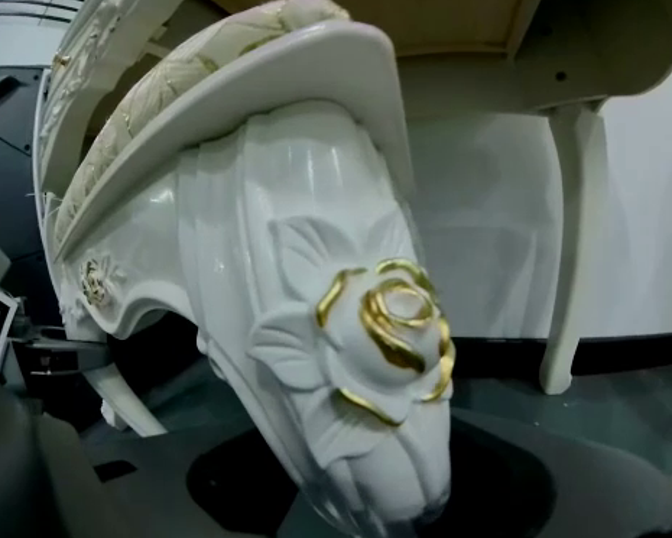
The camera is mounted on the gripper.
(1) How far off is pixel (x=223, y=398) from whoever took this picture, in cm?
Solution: 46.8
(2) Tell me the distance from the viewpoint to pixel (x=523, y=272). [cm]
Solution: 34.3
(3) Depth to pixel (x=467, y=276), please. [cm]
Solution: 39.5
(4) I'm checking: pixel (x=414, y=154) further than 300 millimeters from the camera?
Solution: Yes
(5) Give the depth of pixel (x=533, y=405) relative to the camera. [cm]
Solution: 27.3
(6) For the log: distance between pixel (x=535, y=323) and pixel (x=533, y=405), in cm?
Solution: 17.5
